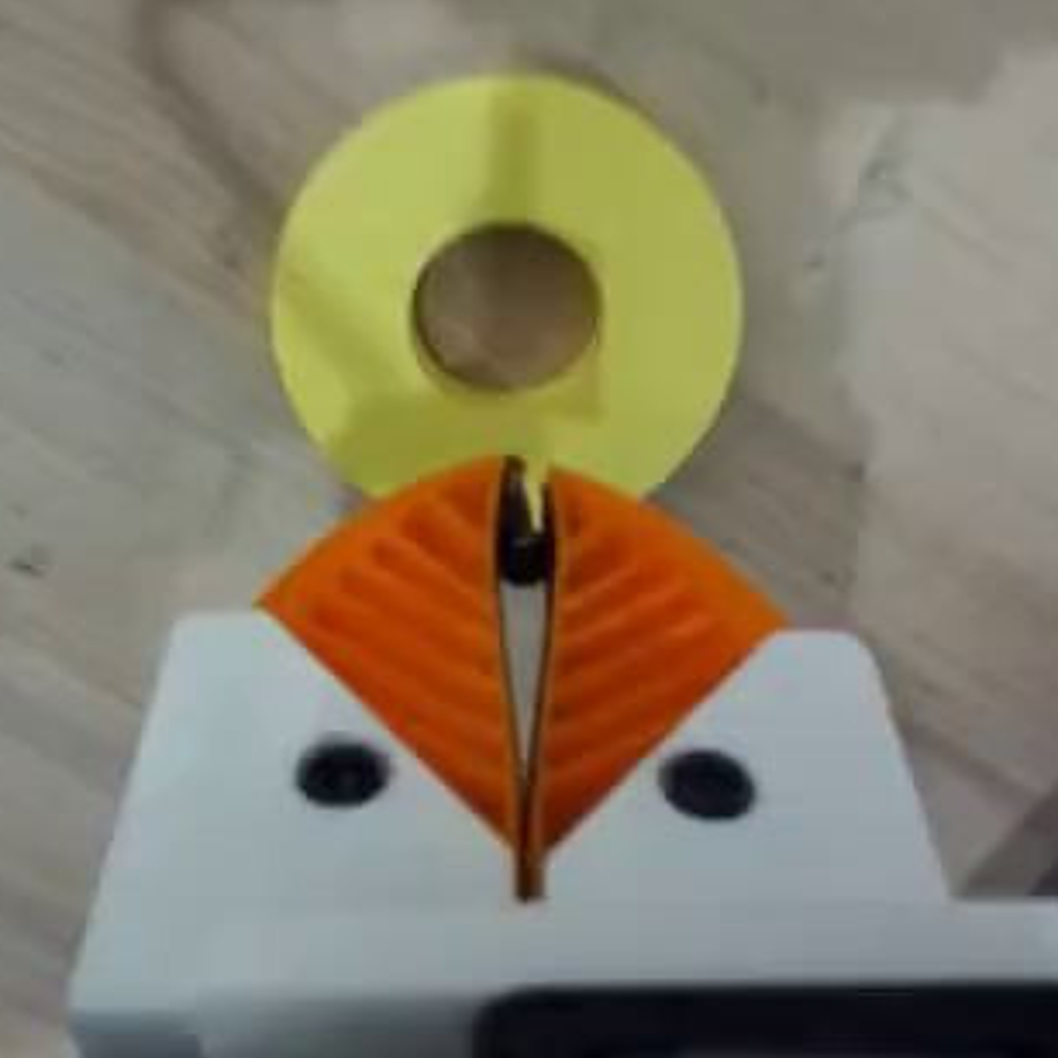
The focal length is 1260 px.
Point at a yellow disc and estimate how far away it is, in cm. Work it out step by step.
Location: (497, 149)
Edges: (273, 286), (734, 280)
Apparent span = sqrt((734 - 273)**2 + (286 - 280)**2) = 461 px
Real span ~ 8.4 cm
Depth = focal length * real span / apparent span = 1260 * 8.4 / 461 = 23.0 cm
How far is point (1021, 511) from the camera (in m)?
0.264
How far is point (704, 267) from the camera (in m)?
0.229
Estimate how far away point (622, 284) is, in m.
0.230
